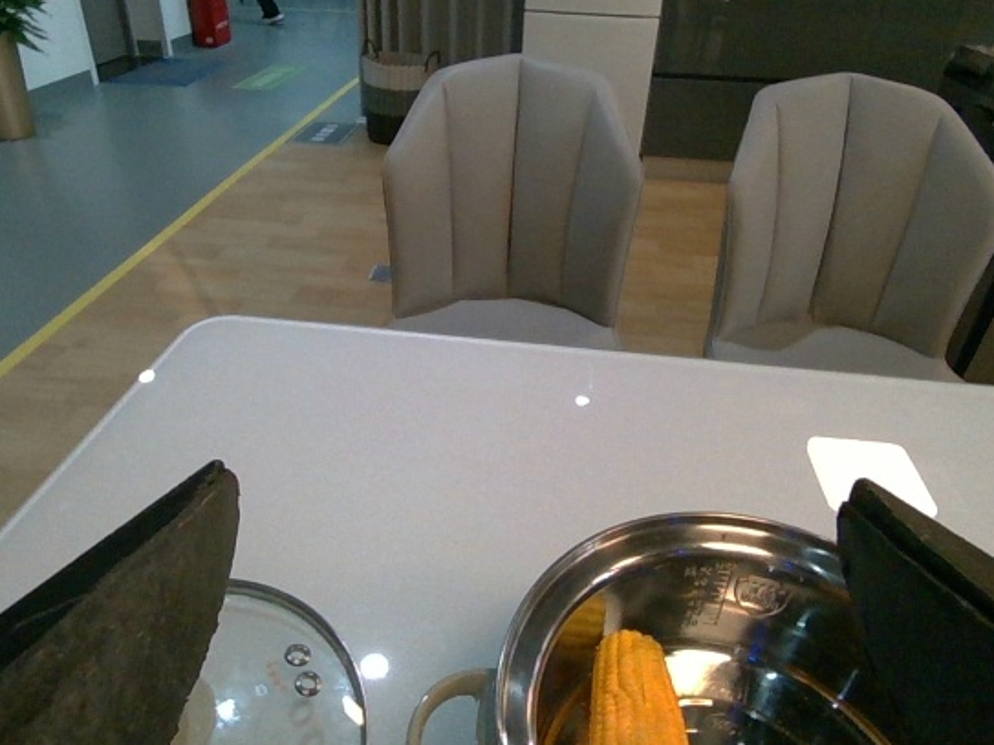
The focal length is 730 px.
How far is it from the fingertips to the small silver knob located at column 308, row 683 (inches)? Round it. Write numbers in words. Seventeen inches.
